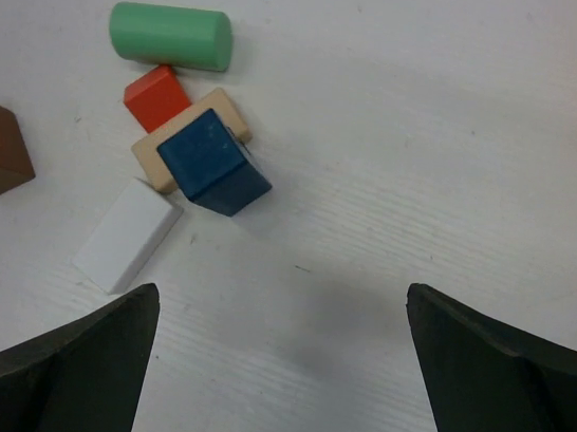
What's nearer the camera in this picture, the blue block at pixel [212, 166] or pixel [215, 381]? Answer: blue block at pixel [212, 166]
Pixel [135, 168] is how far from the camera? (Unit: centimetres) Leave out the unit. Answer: 23.5
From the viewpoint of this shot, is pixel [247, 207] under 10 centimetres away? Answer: nope
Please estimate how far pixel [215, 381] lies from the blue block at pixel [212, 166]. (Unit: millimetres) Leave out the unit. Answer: 117
